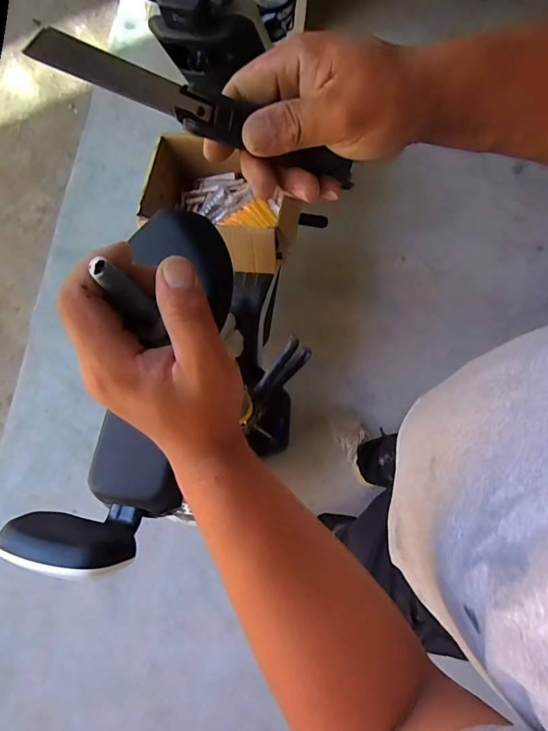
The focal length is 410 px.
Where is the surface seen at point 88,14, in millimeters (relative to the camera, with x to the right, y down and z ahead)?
(-888, -1683, 1977)

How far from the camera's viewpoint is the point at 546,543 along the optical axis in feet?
0.812

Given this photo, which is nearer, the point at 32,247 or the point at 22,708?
the point at 22,708

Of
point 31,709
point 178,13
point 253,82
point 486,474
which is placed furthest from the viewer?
point 31,709

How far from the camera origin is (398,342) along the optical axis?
1.565m

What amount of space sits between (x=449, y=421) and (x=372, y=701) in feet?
0.763

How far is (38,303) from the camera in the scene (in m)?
1.657

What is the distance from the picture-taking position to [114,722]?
48.23 inches

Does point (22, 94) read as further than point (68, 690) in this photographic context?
Yes

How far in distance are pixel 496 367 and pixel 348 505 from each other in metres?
1.174

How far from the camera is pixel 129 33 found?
174.4 centimetres

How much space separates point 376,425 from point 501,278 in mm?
763

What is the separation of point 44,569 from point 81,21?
2.356 m

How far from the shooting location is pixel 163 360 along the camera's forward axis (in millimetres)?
239

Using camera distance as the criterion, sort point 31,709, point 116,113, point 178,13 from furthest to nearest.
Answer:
point 116,113
point 31,709
point 178,13

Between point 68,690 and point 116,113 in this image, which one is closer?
point 68,690

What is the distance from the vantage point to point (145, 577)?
143.5 cm

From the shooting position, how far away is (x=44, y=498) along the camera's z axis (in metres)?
1.337

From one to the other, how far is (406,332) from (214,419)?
56.75 inches

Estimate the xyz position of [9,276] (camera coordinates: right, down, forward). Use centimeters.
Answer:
(-109.6, -37.3, 173.3)

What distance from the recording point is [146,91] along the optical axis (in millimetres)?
240

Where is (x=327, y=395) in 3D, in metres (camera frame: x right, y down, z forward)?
(0.191, 0.105, 1.454)

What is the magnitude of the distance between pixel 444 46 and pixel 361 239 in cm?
132.2
